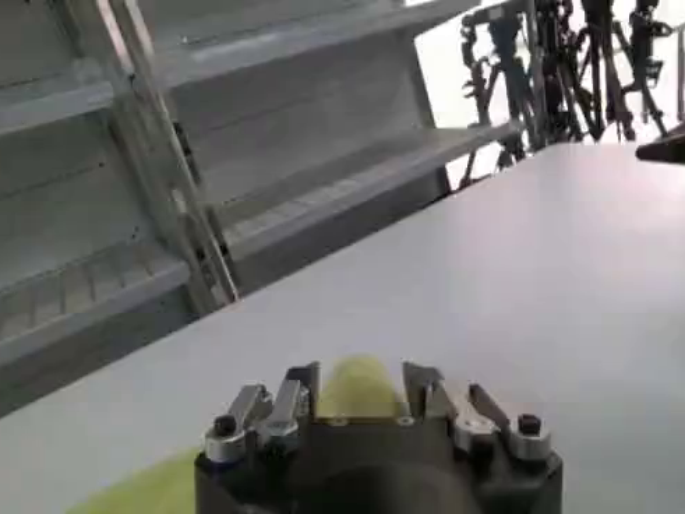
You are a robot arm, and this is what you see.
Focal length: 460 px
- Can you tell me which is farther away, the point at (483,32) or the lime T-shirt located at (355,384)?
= point at (483,32)
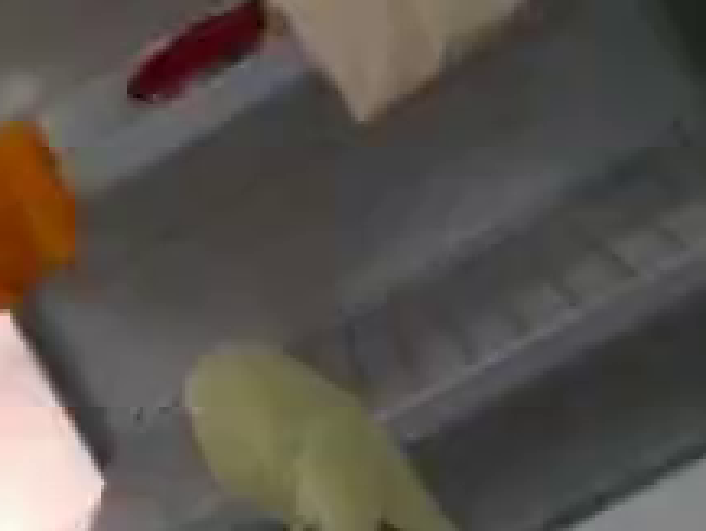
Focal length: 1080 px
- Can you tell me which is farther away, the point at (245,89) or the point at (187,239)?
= point at (187,239)
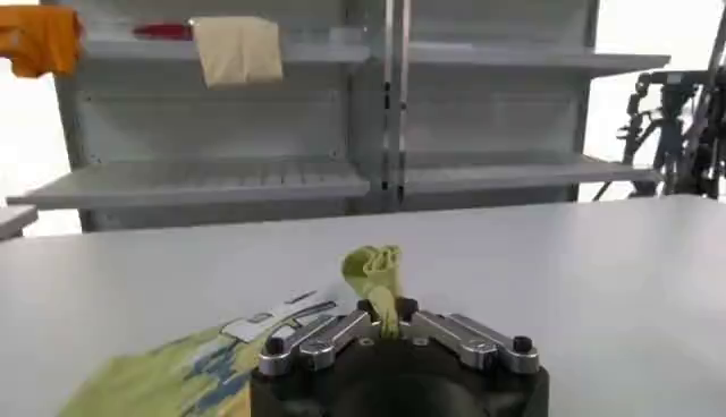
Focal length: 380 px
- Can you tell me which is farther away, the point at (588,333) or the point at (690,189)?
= point at (690,189)
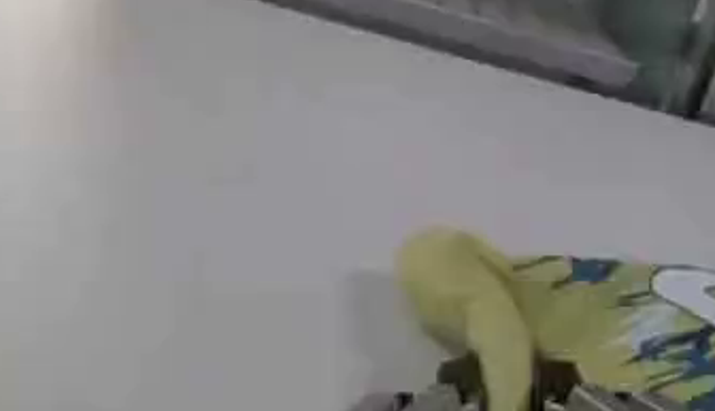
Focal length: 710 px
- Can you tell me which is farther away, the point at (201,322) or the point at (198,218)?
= point at (198,218)
